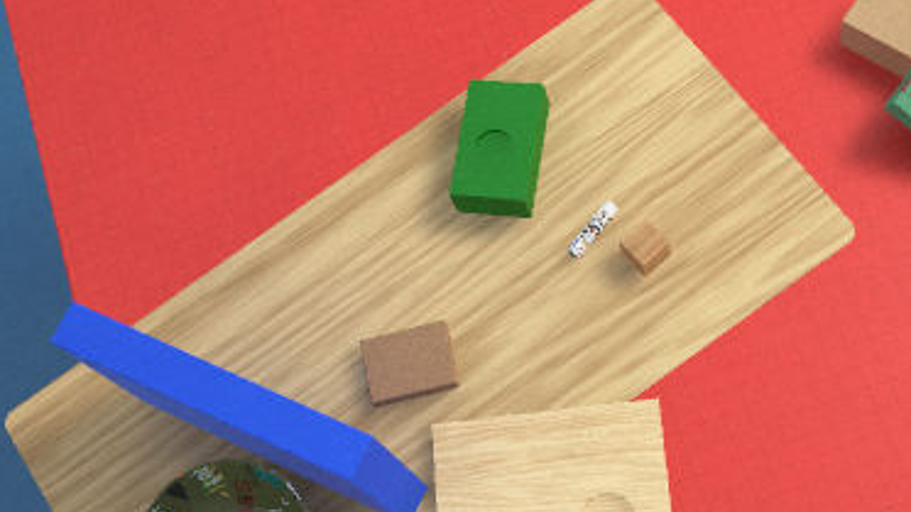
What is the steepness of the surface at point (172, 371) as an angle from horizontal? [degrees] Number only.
0

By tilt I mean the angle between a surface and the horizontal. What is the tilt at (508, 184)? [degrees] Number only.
1

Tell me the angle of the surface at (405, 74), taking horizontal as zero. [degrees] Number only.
0

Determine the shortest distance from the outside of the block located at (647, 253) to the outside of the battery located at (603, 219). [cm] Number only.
2.0

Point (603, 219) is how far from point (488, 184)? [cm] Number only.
8.1

